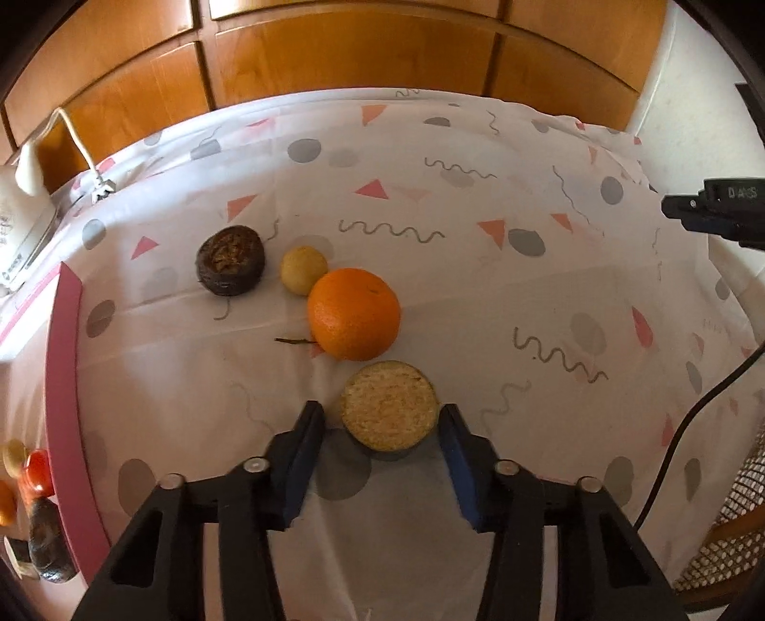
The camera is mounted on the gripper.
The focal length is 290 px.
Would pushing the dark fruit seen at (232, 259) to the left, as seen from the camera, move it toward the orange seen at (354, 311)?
no

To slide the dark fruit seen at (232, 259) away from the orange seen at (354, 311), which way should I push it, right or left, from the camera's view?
left

